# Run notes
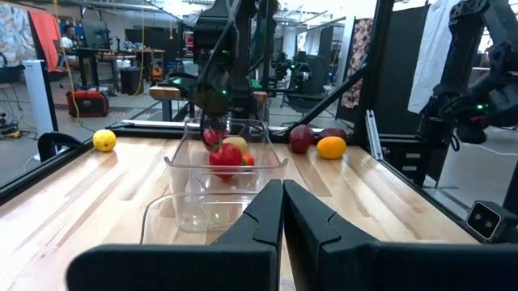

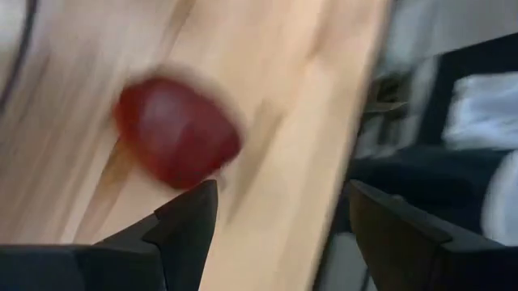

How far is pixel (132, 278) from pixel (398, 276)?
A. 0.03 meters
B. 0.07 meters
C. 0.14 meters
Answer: B. 0.07 meters
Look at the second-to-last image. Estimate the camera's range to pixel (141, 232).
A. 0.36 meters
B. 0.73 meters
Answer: A. 0.36 meters
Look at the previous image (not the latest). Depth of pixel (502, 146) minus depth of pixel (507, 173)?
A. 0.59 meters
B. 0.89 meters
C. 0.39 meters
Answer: A. 0.59 meters
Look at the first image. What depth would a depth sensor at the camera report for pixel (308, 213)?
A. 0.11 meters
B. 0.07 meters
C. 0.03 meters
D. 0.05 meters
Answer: B. 0.07 meters
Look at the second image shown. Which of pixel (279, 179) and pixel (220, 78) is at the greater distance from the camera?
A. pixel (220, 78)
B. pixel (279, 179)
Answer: B. pixel (279, 179)
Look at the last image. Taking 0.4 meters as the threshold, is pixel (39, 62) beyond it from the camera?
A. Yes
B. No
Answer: B. No
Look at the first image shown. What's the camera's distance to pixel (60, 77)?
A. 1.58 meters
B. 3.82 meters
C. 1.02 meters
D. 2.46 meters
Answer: B. 3.82 meters
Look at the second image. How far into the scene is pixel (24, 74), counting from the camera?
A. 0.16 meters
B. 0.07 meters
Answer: A. 0.16 meters
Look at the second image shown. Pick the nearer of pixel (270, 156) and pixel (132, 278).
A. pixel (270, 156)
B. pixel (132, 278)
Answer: B. pixel (132, 278)
